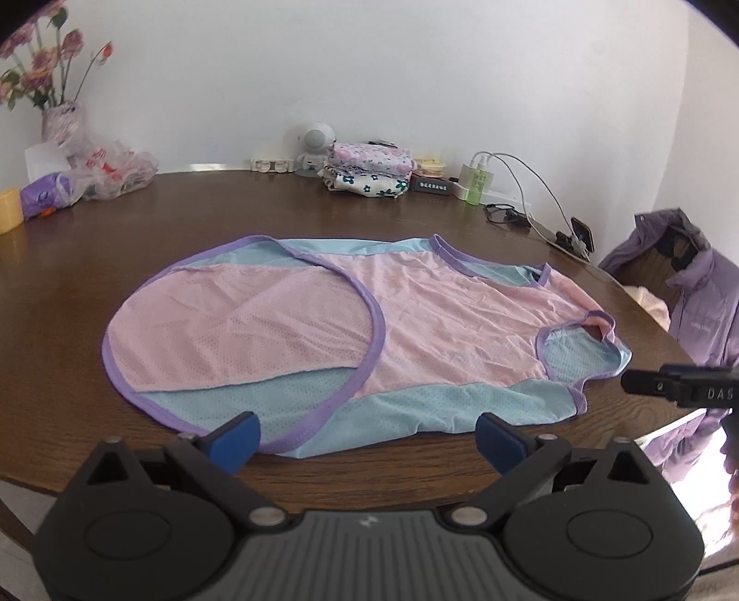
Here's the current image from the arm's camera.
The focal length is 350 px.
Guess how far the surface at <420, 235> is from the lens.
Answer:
49.7 centimeters
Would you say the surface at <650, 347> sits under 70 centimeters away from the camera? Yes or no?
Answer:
yes
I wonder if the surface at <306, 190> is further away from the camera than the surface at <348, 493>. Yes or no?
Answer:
yes
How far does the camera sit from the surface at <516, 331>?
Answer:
32.2 centimeters
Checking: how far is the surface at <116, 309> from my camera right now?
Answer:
25.2 centimeters
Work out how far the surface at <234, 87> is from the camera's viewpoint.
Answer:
59.8 centimeters
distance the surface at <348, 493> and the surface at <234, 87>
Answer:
84.1 centimeters
